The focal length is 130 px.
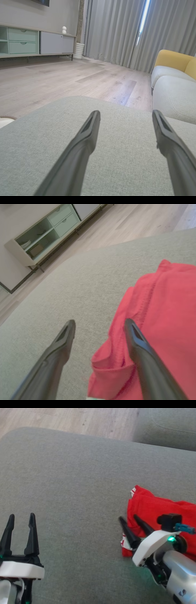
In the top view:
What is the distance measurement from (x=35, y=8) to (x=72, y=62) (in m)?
1.01

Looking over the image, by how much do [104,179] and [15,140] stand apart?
17.8cm

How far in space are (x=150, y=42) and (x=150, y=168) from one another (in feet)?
11.91

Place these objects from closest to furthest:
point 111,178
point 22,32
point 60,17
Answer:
point 111,178, point 22,32, point 60,17

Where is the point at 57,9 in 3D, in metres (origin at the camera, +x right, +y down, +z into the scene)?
(-0.736, -1.624, 2.653)

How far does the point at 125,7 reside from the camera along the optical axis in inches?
128.10

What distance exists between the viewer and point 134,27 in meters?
3.30

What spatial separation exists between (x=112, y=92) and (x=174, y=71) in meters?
1.12

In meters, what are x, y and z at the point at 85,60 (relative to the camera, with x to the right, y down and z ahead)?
(-0.291, -0.871, 3.297)

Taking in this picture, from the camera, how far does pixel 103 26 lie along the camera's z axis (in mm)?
3586

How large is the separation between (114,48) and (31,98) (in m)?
2.96

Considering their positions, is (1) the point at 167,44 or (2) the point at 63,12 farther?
(1) the point at 167,44

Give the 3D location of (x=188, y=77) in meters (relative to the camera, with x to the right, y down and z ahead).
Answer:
(1.227, -0.287, 1.631)

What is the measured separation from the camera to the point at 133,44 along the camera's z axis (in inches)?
135.20

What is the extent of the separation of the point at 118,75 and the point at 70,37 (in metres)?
1.16

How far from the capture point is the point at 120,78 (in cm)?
235.0

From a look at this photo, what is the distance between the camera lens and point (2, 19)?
6.259 feet

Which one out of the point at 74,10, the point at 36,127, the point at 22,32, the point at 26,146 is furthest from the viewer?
the point at 74,10

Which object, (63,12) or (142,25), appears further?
(142,25)

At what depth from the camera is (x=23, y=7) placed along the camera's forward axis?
209.4 centimetres

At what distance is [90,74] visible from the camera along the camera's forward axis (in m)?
2.24

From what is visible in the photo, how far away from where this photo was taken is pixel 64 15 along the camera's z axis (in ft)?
9.38

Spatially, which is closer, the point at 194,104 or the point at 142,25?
the point at 194,104
